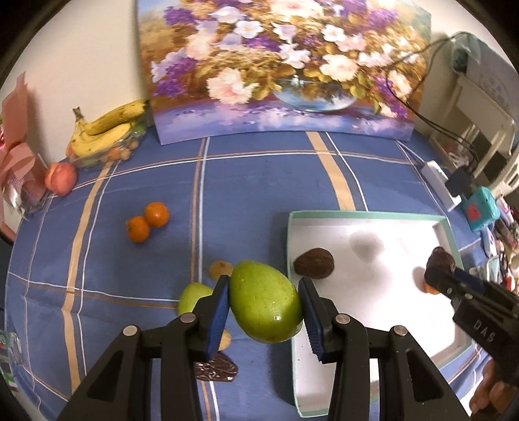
Of the two, the tray at (381, 252) and the dark wrinkled fruit at (316, 263), the farther is the tray.
The distance from the camera to the green fruit at (265, 304) is 9 cm.
The estimated width of the green fruit at (265, 304) is 3 cm.
The brown fruit at (219, 268) is at a depth of 21 cm.
